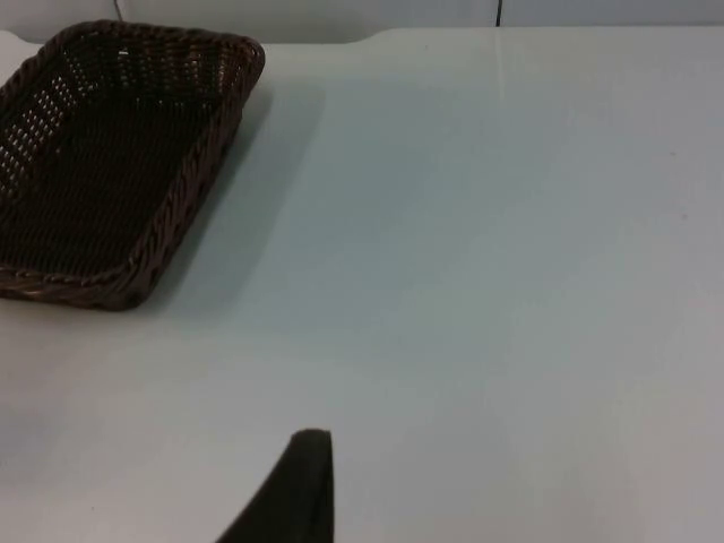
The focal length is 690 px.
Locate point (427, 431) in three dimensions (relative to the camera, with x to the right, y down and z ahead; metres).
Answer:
(0.041, 0.086, 0.424)

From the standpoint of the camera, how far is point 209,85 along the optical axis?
61.6 cm

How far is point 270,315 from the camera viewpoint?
19.17 inches

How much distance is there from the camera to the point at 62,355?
0.472 metres

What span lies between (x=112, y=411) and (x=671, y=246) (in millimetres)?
409

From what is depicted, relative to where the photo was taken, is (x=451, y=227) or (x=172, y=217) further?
(x=451, y=227)

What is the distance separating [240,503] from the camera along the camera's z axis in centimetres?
40.0

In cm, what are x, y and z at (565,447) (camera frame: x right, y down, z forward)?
(12.2, 9.3, 41.4)

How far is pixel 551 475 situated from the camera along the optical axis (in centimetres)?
40.3

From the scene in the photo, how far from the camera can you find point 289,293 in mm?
499

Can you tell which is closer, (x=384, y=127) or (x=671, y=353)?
(x=671, y=353)

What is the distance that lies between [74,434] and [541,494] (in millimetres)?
285

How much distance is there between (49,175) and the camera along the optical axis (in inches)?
22.56

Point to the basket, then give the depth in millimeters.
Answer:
[114, 158], 585 millimeters

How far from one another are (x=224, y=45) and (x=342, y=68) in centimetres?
13.2

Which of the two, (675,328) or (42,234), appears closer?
(675,328)

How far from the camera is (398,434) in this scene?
0.423 metres

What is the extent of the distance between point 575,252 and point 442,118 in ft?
0.618
